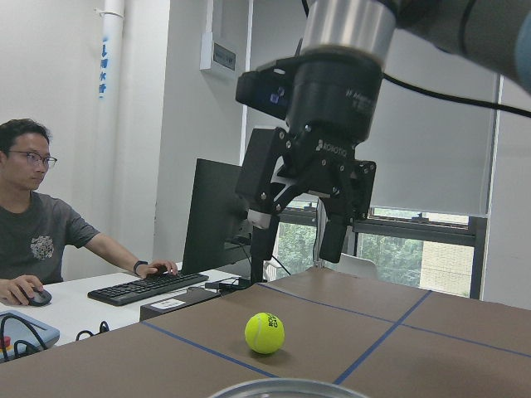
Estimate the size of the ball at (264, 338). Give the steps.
Real size ≈ 6.6 cm
Edges: (264, 313), (264, 353)
Size in pixels = 353 - 313 = 40 px
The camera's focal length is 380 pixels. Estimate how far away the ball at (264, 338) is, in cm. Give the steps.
Depth = focal length × real size / size in pixels = 380 × 6.6 / 40 = 62.7 cm
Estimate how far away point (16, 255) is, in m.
1.367
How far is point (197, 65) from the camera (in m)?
2.571
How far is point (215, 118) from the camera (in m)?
2.780
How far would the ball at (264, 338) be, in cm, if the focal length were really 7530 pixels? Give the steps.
Depth = focal length × real size / size in pixels = 7530 × 6.6 / 40 = 1242.5 cm
